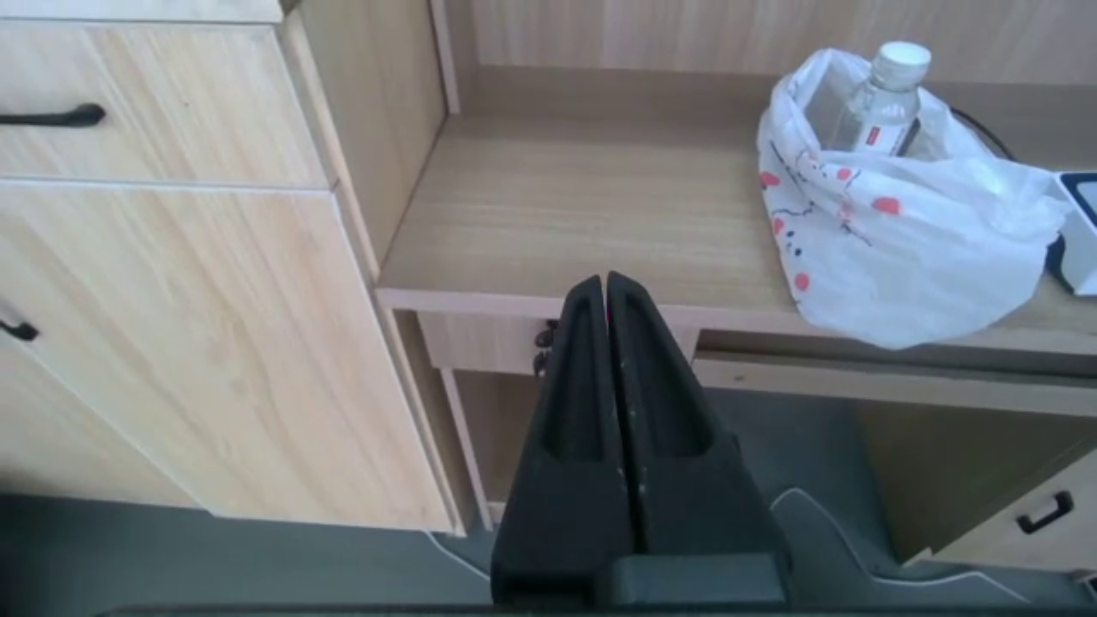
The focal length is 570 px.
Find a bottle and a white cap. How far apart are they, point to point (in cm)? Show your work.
Bottle: at (875, 127), depth ≈ 45.2 cm
White cap: at (900, 65), depth ≈ 41.5 cm
Offset in the image plane ≈ 3.3 cm
Depth offset = 45.2 − 41.5 = 3.7 cm
Straight-line distance = √(offset in the image plane² + depth offset²) = √(3.3² + 3.7²) = 5.0 cm
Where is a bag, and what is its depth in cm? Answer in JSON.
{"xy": [916, 233], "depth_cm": 42.5}
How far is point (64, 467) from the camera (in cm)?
81.1
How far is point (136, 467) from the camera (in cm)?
79.6
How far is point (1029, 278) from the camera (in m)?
0.411
